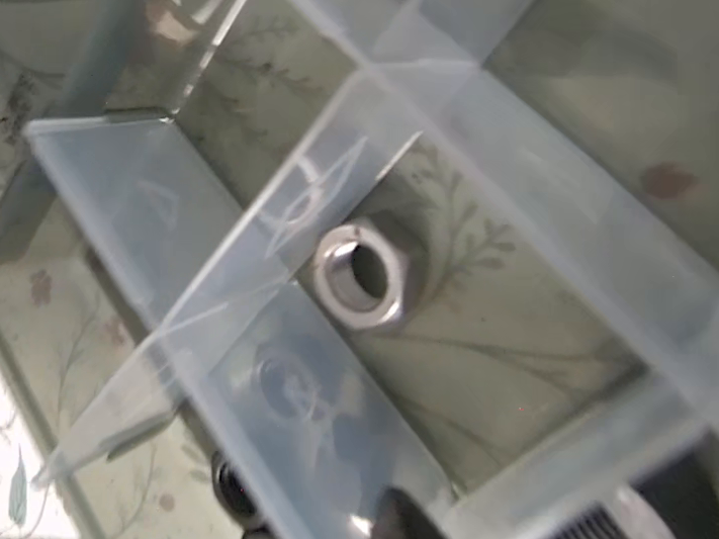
(1) Depth reading at point [162, 154]?
A: 76.4 centimeters B: 19.0 centimeters C: 48.0 centimeters D: 30.2 centimeters
Solution: B
(2) Determine whether point [81, 84] is located at a distance greater than 20 centimeters from the camera.
A: Yes B: No
Solution: B
(3) Looking at this photo, is point [230, 12] farther from the camera than point [565, 37]?
A: No B: Yes
Solution: B
(4) Give me the depth of point [587, 83].
A: 15.5 centimeters B: 10.1 centimeters
Solution: A
(5) I'd like to know the distance between point [337, 311] and point [230, 12].
A: 5.3 centimeters B: 8.5 centimeters
Solution: B
